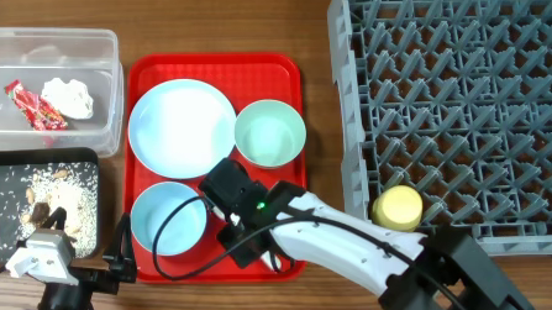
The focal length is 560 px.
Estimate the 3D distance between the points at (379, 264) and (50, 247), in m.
0.459
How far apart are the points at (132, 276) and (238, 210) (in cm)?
15.9
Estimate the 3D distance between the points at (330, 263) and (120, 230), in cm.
27.5
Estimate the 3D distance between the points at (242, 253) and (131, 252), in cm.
16.6
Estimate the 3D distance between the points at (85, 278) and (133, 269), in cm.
6.8
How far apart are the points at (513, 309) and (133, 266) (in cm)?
43.9
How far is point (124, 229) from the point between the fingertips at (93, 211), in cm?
6.0
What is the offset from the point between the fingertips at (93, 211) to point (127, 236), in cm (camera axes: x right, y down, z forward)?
4.9, 3.1, -1.9
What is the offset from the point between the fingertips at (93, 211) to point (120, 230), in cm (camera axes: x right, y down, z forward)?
4.4, 2.2, -4.1
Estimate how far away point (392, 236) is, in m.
0.508
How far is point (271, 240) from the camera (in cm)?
63.8
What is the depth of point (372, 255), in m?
0.503
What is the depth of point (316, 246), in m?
0.565
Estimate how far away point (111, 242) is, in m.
0.692
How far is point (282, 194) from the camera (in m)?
0.640
